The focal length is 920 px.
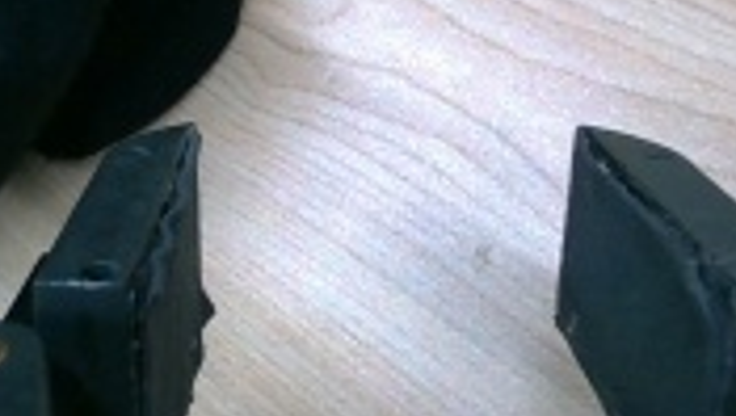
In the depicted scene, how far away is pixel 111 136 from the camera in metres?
0.15

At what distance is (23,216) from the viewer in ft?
0.50

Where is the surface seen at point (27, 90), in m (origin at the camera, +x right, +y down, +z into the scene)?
(-0.051, -0.018, 0.132)

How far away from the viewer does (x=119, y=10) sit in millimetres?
153

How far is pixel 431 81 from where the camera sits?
149mm

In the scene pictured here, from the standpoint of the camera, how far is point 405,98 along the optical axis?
0.15 m

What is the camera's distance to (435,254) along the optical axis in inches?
5.57

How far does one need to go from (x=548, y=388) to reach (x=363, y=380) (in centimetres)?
2.7

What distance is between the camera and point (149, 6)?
154 millimetres

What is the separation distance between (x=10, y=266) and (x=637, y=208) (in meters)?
0.11

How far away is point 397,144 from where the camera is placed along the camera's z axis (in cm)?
14.7

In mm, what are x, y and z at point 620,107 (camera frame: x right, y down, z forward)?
(39, -16, 144)

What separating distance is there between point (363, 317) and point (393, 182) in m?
0.02

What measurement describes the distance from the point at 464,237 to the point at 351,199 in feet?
0.06

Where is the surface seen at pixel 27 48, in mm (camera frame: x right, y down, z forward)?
(-51, -24, 133)

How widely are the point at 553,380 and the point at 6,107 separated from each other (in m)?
0.09

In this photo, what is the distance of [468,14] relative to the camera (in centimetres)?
15.2

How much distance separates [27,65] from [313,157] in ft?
0.15
